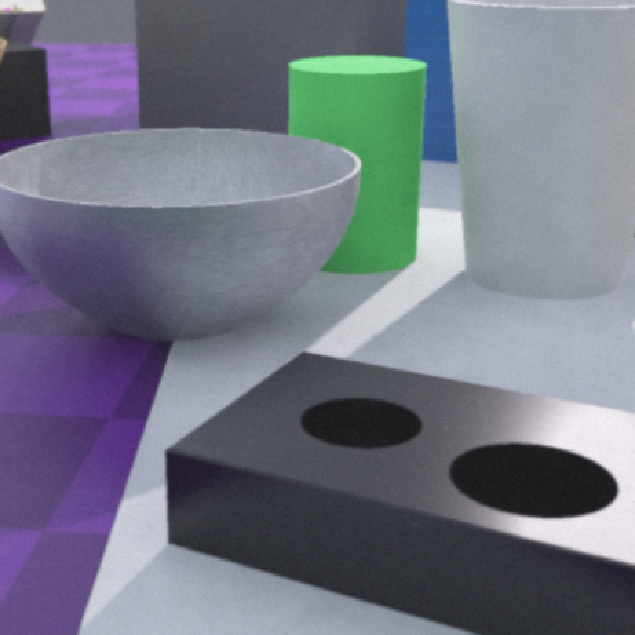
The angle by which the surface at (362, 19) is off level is 90 degrees.
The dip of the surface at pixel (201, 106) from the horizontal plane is 90 degrees.
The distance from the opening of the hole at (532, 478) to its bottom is 0.010m.
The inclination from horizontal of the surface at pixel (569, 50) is 83 degrees.
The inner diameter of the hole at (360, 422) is 0.024m.
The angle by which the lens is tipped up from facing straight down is 71 degrees.
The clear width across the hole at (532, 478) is 0.029m.
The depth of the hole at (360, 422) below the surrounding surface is 0.007m.
